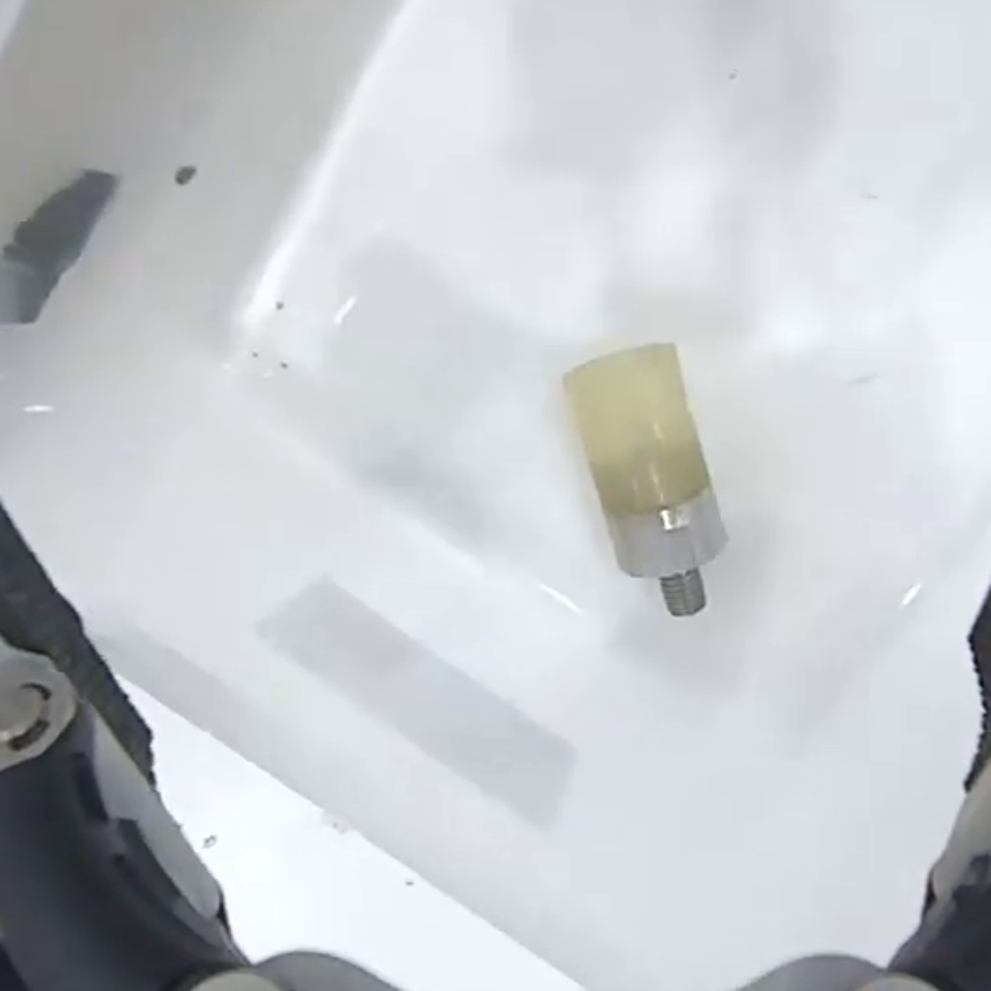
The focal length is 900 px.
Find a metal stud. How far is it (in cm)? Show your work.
Position in the image: (637, 470)
Endpoints: (615, 351), (685, 614)
Span in the image = sqrt((685 - 615)^2 + (614 - 351)^2) = 272 px
True span: about 6.1 cm
Distance from the camera = focal length * true span / span in the image = 900 * 6.1 / 272 = 20.2 cm
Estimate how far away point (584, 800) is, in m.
0.220
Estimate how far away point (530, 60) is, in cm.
19.1
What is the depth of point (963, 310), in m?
0.193
